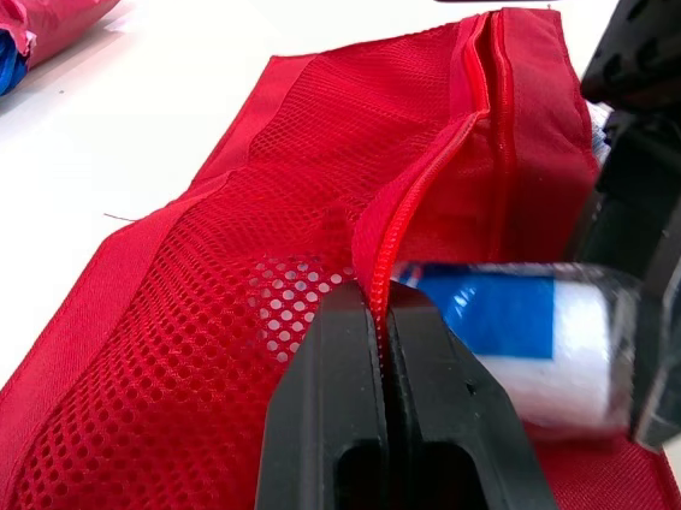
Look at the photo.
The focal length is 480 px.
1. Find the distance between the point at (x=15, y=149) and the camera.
10.3 in
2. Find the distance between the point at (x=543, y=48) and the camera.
8.8 in
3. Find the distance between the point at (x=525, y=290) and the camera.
3.8 in
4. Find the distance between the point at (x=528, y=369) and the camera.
3.6 in
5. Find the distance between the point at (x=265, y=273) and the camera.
5.0 in
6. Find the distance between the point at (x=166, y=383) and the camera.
4.2 in
